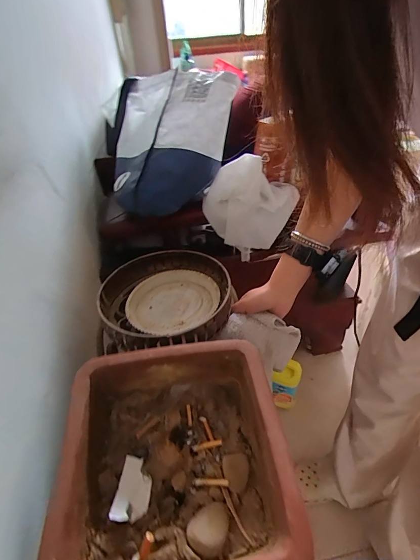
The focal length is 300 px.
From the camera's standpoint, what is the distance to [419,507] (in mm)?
645

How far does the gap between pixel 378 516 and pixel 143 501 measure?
70.4 centimetres

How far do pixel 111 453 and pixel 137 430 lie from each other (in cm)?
3.7

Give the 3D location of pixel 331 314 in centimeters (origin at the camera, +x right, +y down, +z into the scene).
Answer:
(43.1, 12.1, 106.3)

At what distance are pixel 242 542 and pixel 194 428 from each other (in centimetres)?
12.8

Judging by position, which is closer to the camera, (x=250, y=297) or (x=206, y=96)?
(x=250, y=297)

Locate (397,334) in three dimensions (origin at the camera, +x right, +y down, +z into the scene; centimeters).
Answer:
(32.0, 9.3, 51.3)

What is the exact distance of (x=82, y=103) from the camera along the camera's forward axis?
95.6 cm

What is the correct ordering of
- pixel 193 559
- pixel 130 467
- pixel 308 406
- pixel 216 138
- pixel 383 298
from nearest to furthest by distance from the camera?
pixel 193 559
pixel 130 467
pixel 383 298
pixel 216 138
pixel 308 406

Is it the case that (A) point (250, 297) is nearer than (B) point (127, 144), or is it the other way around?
(A) point (250, 297)

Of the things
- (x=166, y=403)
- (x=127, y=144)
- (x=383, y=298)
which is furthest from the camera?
(x=127, y=144)

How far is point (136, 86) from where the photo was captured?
0.796 m

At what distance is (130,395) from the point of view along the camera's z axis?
0.408 meters

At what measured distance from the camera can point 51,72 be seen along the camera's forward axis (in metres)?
0.853

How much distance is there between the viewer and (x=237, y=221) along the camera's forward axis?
72.2cm

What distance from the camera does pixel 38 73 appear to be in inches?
30.32

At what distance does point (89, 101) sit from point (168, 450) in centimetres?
120.4

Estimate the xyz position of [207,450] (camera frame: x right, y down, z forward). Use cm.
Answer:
(-0.3, 21.1, 37.1)

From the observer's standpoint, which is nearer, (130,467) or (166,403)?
(130,467)

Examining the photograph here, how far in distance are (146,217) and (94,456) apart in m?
0.491

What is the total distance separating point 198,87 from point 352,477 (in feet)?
3.321

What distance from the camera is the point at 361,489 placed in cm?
72.4

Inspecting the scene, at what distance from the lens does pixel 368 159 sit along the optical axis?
172mm
